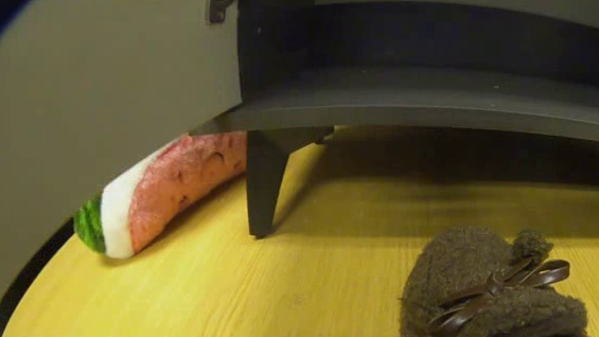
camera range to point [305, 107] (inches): 8
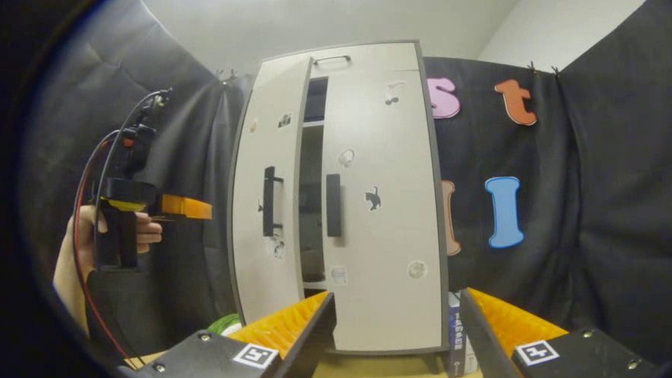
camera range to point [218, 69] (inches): 42
